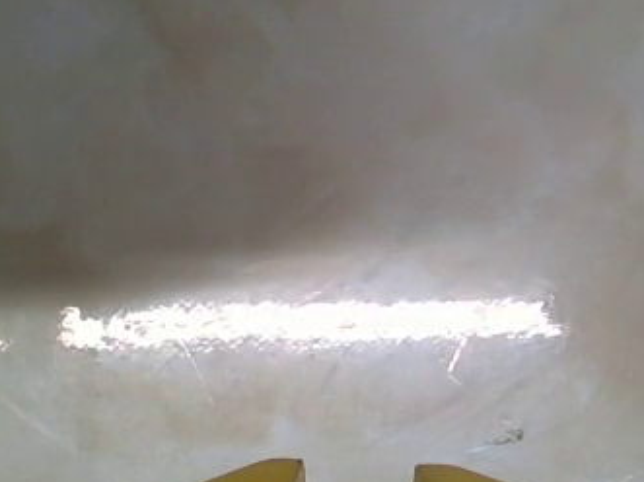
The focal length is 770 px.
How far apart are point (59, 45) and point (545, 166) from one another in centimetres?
7.7

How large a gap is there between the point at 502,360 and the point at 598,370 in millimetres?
21

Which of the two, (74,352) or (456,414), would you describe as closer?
(74,352)

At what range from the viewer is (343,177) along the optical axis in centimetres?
11.8

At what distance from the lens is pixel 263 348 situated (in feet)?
0.42

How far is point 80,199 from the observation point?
0.11 m

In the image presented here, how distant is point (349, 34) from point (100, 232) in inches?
1.83

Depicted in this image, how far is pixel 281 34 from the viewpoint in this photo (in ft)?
0.35

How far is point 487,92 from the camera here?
4.64 inches

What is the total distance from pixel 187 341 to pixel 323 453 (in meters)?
0.03

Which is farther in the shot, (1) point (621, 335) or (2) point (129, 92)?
(1) point (621, 335)

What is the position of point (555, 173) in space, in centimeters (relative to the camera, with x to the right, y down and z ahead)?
(3.9, -1.1, 12.6)

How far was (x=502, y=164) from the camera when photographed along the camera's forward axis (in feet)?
0.40

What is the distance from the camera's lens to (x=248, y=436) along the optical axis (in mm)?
132

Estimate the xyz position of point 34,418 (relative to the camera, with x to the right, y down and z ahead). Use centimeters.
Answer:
(-4.5, 2.8, 12.3)

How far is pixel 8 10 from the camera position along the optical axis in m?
0.10

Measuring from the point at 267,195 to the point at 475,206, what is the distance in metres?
0.03

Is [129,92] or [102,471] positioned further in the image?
[102,471]

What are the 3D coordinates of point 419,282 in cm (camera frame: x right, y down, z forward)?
(1.6, 0.7, 12.8)

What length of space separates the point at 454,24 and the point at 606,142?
0.03 metres

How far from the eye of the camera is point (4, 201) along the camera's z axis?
0.358 ft
